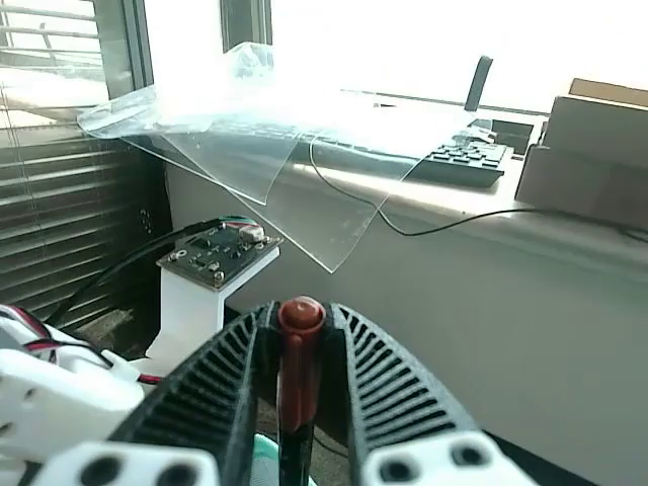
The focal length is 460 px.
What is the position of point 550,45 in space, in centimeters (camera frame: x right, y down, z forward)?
(33.1, -31.0, 71.6)

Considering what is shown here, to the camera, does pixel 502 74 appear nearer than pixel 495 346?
No

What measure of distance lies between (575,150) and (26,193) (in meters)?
0.667

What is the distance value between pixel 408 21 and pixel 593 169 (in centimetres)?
50.4

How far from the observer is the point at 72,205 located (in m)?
0.668

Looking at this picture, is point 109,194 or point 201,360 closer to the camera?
point 201,360

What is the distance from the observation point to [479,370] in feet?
1.670

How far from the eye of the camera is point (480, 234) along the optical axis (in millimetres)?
457

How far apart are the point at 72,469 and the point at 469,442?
0.208 ft

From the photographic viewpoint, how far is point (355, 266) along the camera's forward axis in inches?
22.62

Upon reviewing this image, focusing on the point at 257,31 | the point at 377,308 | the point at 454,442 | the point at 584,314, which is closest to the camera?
the point at 454,442

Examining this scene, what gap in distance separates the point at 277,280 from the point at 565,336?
39.9cm

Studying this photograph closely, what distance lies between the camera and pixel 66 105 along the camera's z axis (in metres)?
0.640

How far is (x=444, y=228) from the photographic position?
0.477 meters

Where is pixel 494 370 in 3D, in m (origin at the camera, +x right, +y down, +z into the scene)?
(0.169, 0.137, 0.496)

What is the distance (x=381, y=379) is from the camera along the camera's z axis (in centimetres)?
9.8

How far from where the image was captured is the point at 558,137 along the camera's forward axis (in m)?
0.443
